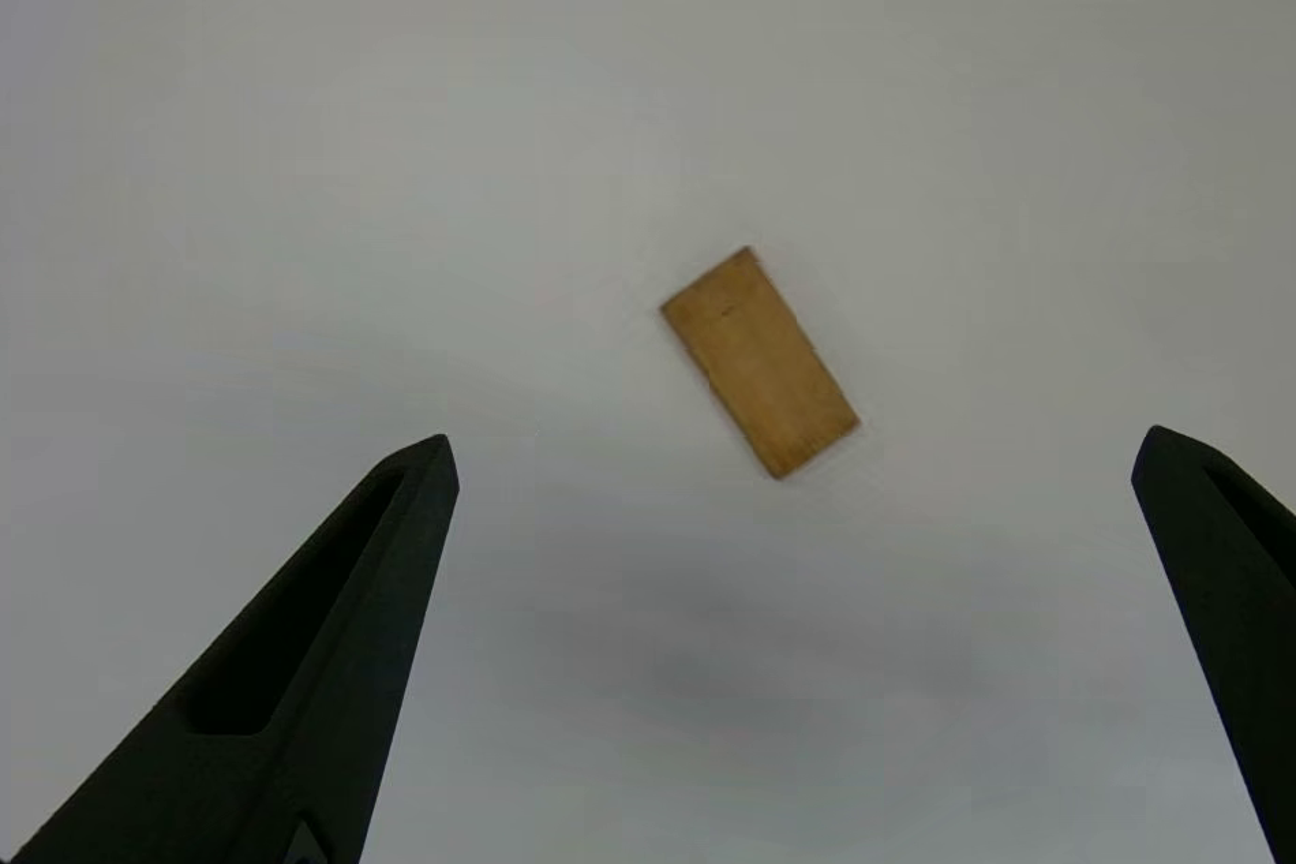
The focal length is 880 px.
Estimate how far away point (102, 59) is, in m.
0.257
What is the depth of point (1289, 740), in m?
0.090
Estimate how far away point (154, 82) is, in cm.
25.9
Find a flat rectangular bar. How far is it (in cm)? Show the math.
Location: (759, 359)
Edges: (701, 274), (821, 452)
Span in pixels = √((821 - 701)² + (452 - 274)²) = 215 px
Physical span ≈ 6.5 cm
Depth = focal length · physical span / span in pixels = 880 · 6.5 / 215 = 26.6 cm
